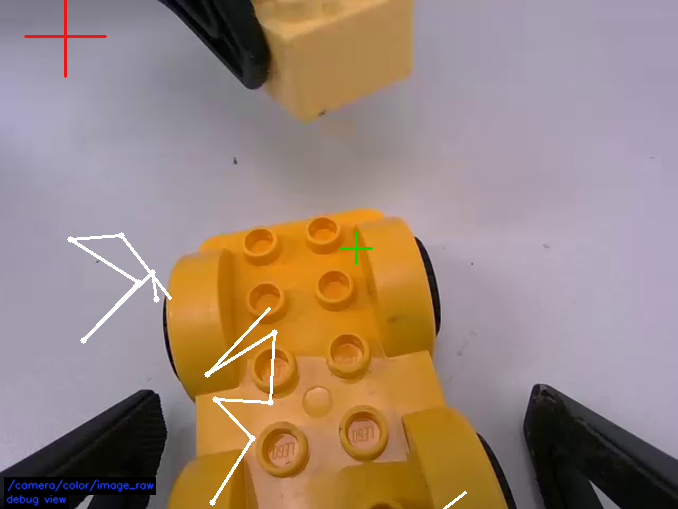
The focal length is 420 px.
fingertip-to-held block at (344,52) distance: 8.1 cm.
